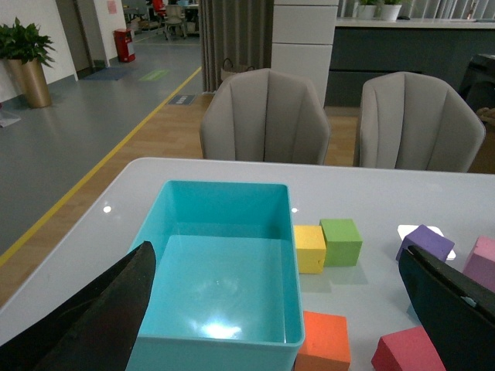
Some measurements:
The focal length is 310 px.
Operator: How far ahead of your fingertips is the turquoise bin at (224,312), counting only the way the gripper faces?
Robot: 23.9 cm
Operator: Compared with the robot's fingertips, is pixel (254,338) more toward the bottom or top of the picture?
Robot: bottom
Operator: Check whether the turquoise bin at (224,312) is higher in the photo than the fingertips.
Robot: no
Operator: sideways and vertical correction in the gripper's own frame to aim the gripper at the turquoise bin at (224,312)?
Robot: left 4.3 cm, down 33.2 cm
